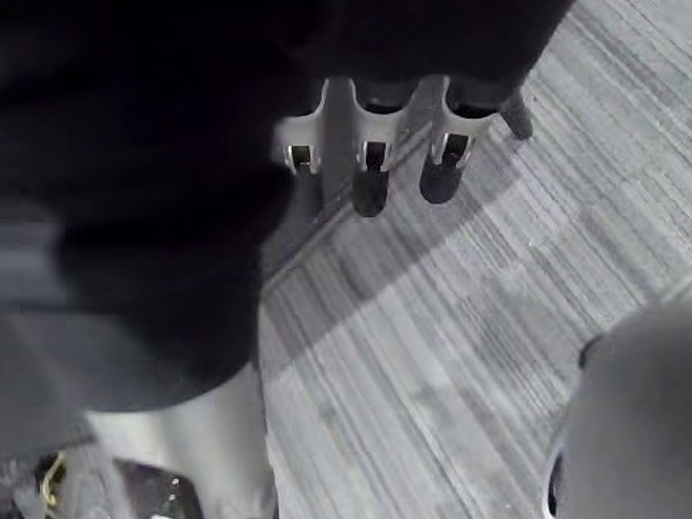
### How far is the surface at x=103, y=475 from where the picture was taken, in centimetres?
105.6

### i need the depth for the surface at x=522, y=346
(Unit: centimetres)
59.0

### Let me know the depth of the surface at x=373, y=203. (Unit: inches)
7.4

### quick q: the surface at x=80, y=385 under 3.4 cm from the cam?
No.

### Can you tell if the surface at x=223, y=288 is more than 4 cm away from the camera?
Yes.

